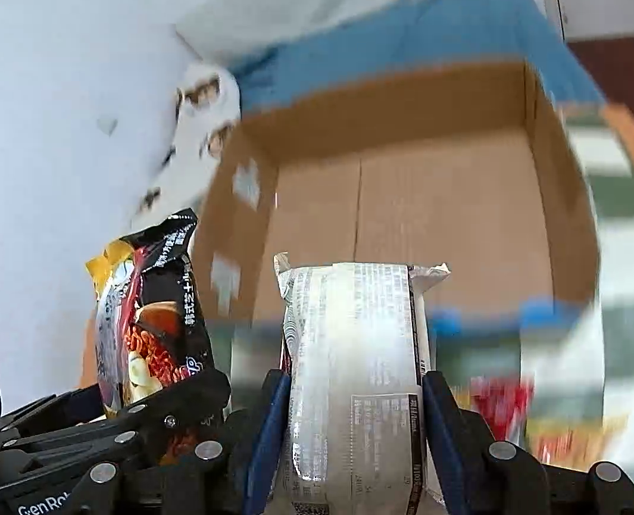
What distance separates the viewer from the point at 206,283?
37.4 cm

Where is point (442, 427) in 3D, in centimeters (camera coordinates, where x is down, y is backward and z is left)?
(4.2, -8.1, -3.1)

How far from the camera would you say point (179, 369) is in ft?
0.497

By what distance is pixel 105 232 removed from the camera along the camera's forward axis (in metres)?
1.145

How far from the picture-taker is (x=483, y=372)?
28.5 cm

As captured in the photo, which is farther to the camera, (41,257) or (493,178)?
(41,257)

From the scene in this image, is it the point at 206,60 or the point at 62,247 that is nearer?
the point at 62,247

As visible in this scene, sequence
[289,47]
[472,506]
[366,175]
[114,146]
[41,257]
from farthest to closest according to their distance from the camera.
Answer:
1. [289,47]
2. [114,146]
3. [41,257]
4. [366,175]
5. [472,506]

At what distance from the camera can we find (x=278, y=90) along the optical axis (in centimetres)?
137.4

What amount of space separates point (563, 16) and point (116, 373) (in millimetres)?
2094

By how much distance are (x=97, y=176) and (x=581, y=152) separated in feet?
4.524

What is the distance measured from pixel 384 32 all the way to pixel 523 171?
1.183m

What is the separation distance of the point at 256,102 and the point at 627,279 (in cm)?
145.1

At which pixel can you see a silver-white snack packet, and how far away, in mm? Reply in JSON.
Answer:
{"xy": [357, 393], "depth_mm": 102}

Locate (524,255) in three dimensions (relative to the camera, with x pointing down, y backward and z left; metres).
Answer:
(-0.005, -0.305, -0.193)

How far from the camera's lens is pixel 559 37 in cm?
81.5

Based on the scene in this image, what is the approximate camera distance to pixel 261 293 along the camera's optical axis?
16.96 inches

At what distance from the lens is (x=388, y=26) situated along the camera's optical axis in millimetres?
1232
